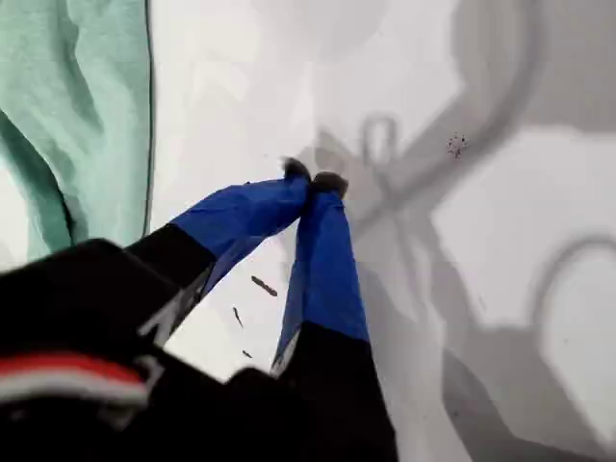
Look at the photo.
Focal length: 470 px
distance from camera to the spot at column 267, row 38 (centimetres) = 16.5
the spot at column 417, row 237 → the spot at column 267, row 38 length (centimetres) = 8.6
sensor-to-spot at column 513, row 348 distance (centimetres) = 14.0
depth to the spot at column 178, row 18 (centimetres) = 19.5
